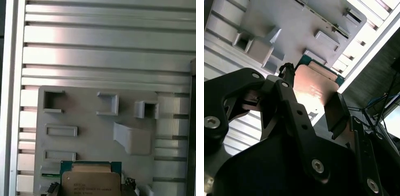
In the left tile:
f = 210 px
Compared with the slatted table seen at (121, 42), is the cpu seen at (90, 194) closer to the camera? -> Yes
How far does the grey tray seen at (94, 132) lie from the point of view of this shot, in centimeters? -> Relative to the camera, the grey tray seen at (94, 132) sits at a depth of 38.3 centimeters.
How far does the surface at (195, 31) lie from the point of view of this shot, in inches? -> The z-distance from the camera to the surface at (195, 31) is 16.4 inches.
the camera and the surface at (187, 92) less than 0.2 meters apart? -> No
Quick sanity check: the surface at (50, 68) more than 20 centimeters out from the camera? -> Yes
